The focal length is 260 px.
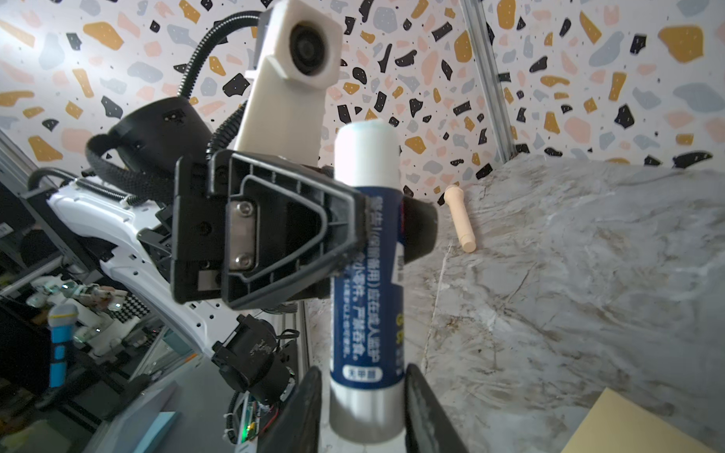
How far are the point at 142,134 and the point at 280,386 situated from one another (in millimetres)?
412

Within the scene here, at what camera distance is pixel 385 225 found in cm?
8.0

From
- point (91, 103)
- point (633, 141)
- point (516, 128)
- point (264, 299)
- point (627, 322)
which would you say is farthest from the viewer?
point (516, 128)

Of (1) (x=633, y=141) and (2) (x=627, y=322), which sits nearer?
(2) (x=627, y=322)

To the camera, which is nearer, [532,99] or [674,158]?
[674,158]

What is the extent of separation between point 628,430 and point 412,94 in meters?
0.693

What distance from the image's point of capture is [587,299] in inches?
13.68

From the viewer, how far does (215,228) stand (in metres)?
0.122

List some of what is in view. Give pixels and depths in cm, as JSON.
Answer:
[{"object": "uncapped glue stick", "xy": [367, 279], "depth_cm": 7.9}, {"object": "wooden peg", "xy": [461, 219], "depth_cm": 57.5}, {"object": "envelope", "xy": [644, 435], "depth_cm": 23.3}]

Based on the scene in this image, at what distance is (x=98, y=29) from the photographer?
52.9cm

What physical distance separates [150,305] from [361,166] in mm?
437

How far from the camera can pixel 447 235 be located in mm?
604

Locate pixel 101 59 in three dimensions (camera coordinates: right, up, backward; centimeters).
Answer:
(-53.3, 31.9, -54.1)

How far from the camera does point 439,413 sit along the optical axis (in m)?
0.070

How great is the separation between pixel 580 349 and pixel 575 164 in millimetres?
447

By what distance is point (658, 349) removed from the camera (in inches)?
10.80

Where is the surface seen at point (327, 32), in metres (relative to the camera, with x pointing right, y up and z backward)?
(-0.017, 0.091, -0.132)

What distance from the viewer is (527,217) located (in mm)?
529
